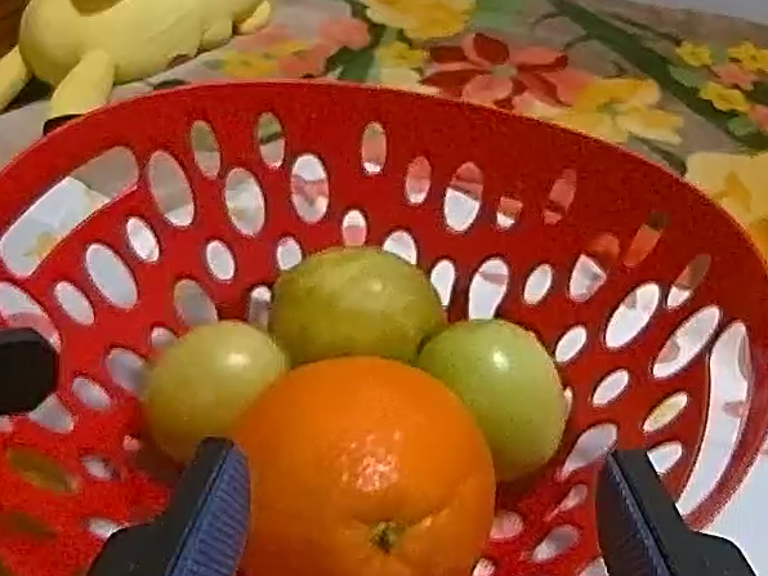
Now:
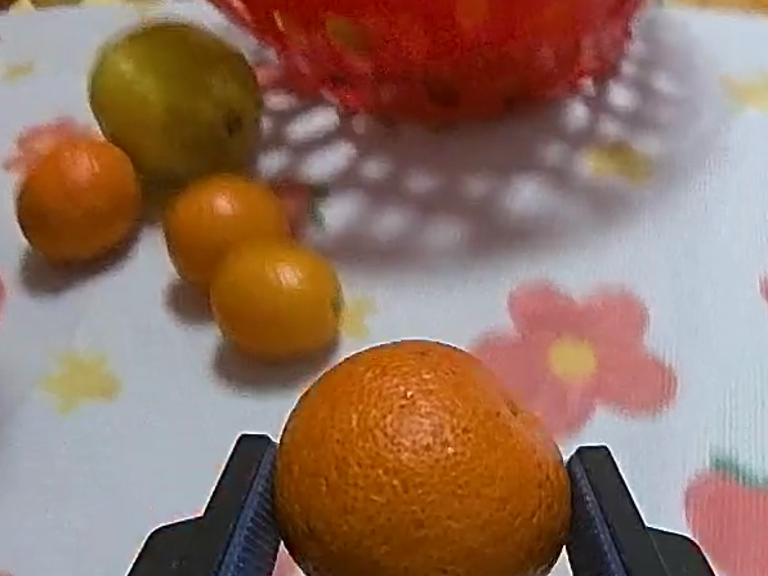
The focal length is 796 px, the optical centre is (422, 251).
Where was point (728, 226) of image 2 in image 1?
out of view
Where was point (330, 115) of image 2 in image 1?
hidden
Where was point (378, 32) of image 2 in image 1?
out of view
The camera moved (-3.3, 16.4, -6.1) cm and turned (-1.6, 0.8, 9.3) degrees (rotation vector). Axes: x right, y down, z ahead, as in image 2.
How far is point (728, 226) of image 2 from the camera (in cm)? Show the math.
Same point in image 1: out of view, so can't triangulate
Estimated depth ≈ 24.1 cm
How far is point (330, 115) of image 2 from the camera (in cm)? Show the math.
Same point in image 1: hidden, so can't triangulate
Estimated depth ≈ 31.8 cm
